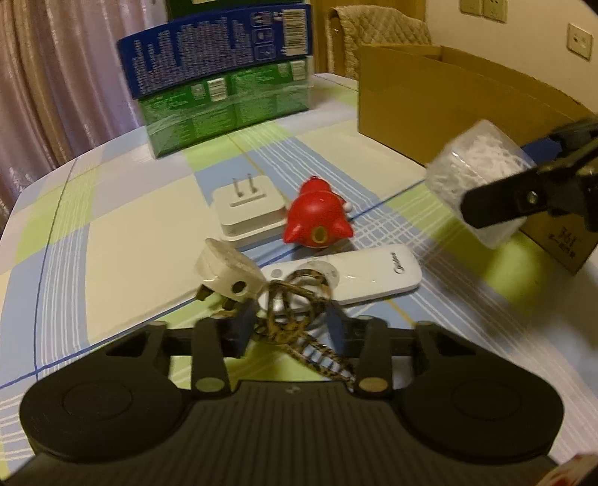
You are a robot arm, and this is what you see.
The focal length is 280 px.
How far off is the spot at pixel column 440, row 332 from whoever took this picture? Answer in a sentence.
Looking through the camera, the spot at pixel column 440, row 332 is about 8.3 cm away.
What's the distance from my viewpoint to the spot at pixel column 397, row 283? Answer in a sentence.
Looking through the camera, the spot at pixel column 397, row 283 is about 17.9 cm away.
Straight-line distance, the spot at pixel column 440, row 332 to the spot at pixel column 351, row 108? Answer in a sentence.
The direct distance between the spot at pixel column 440, row 332 and the spot at pixel column 351, row 108 works out to 44.2 cm.
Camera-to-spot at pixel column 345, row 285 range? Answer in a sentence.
Along the camera's viewing axis, the spot at pixel column 345, row 285 is 18.2 cm out.
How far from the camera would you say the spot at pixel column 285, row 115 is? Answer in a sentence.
In camera coordinates, the spot at pixel column 285, row 115 has a depth of 42.6 cm.
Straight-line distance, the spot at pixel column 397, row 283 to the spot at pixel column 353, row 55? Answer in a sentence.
Measured point to point, the spot at pixel column 397, row 283 and the spot at pixel column 353, row 55 are 62.0 cm apart.
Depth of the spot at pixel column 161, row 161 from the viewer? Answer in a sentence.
Looking through the camera, the spot at pixel column 161, row 161 is about 35.5 cm away.
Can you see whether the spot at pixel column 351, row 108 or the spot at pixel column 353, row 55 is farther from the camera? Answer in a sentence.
In terms of distance to the camera, between the spot at pixel column 351, row 108 and the spot at pixel column 353, row 55 the larger belongs to the spot at pixel column 353, row 55.
